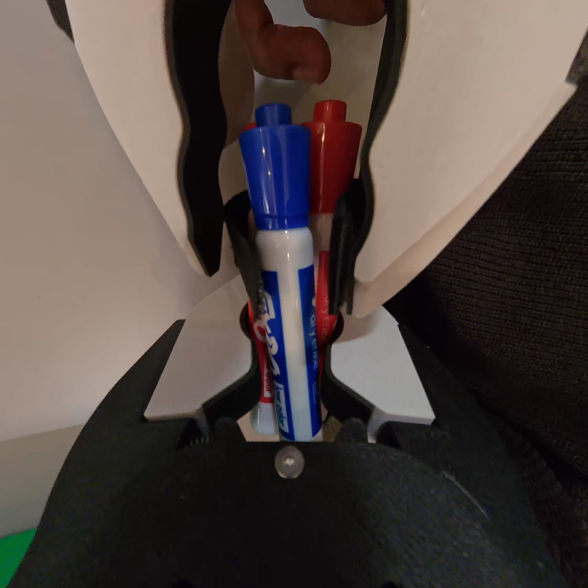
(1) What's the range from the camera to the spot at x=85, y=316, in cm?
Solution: 14.5
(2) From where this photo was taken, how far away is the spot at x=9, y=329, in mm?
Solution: 135
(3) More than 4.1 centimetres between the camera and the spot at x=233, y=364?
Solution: yes
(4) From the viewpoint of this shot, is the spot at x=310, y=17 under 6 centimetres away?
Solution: no
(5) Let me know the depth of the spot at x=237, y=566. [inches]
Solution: 1.5
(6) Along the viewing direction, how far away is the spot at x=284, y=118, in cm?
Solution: 5.8
